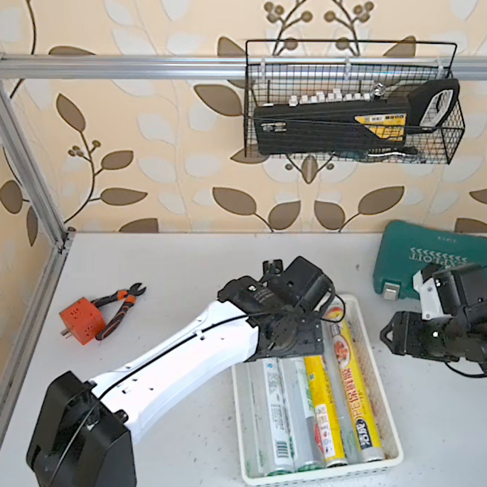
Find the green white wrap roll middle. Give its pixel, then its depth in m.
(253, 412), 0.891 m
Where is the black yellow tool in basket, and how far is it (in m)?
(384, 119), 0.823 m
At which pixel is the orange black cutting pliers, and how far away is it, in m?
(128, 297), 1.101 m
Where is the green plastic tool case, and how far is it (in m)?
(402, 250), 1.155 m
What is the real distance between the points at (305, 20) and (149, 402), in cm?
70.7
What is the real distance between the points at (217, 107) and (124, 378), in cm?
68.4
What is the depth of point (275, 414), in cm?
85.0
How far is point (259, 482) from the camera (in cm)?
82.8
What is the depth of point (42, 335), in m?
1.063
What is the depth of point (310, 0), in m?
0.861
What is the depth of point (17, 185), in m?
1.110
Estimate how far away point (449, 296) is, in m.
0.697
